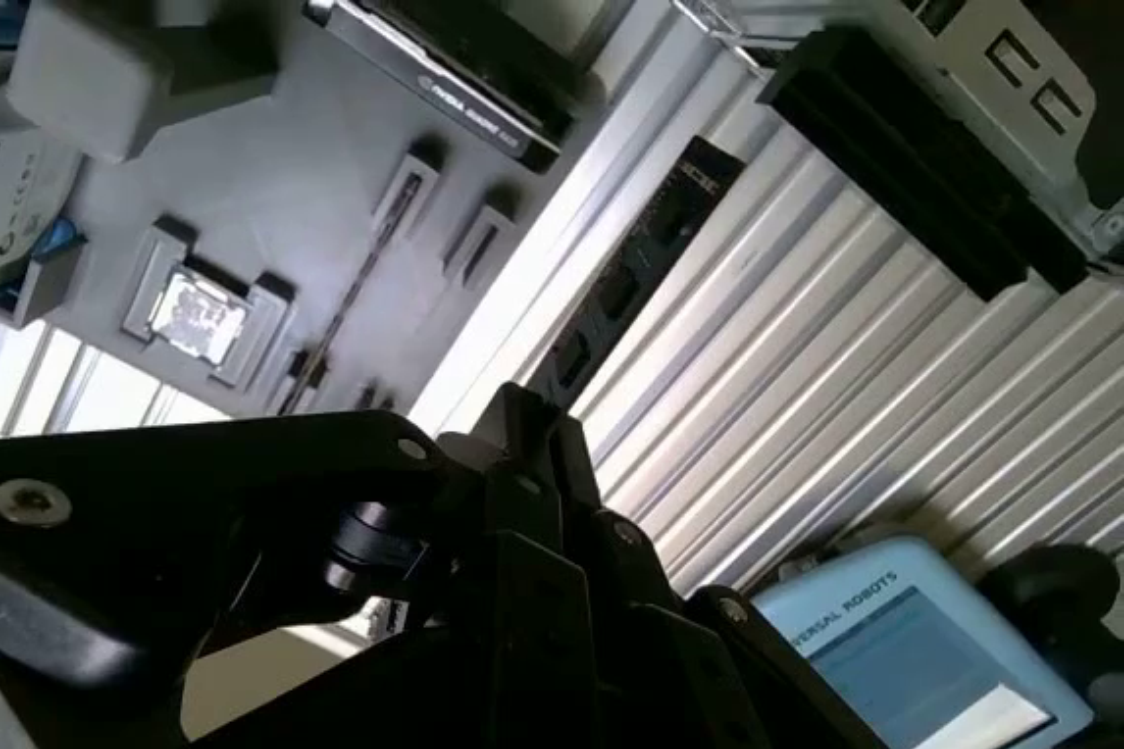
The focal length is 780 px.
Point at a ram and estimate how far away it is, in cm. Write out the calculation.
Location: (634, 273)
Opposite edges: (549, 397), (720, 150)
Apparent size = √((720 - 549)² + (397 - 150)²) = 300 px
True size ≈ 5.5 cm
Distance from the camera = focal length · true size / apparent size = 780 · 5.5 / 300 = 14.3 cm
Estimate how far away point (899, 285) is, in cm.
35.0
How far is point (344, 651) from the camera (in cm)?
46.5
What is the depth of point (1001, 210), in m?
0.19
